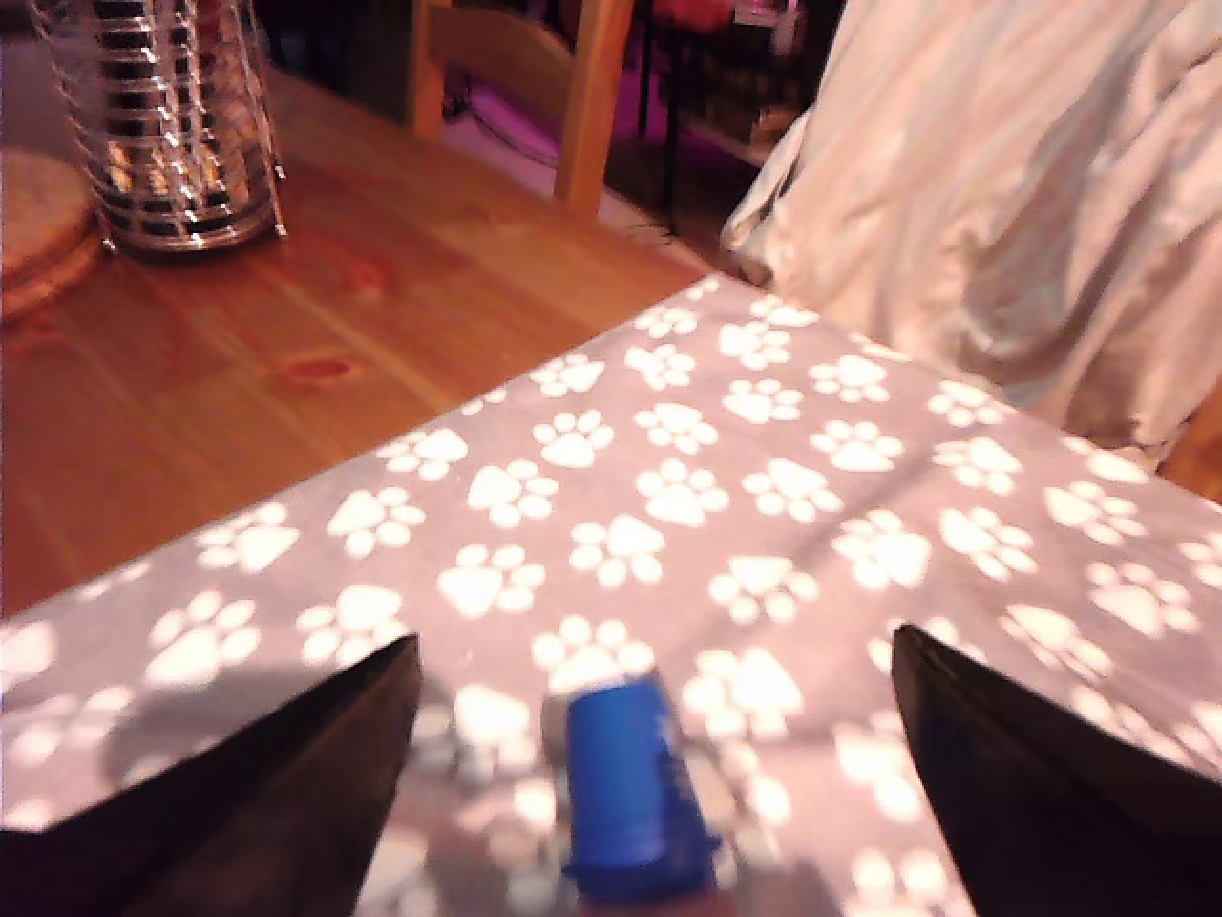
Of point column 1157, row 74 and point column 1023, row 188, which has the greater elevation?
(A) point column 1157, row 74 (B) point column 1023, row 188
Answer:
A
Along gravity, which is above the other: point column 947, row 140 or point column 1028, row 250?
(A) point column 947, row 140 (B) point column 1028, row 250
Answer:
A
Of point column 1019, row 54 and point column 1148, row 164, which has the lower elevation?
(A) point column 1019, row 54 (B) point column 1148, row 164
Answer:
B
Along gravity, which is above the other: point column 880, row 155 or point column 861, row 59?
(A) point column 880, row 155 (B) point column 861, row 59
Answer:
B
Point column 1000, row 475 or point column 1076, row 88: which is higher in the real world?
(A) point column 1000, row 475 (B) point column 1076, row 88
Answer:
B
